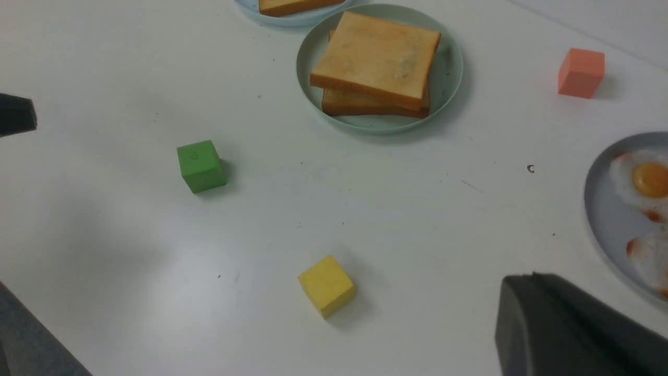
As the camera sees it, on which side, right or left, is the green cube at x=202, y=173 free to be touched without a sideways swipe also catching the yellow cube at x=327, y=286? left
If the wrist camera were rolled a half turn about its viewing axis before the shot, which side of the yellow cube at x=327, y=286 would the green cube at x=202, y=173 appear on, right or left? right
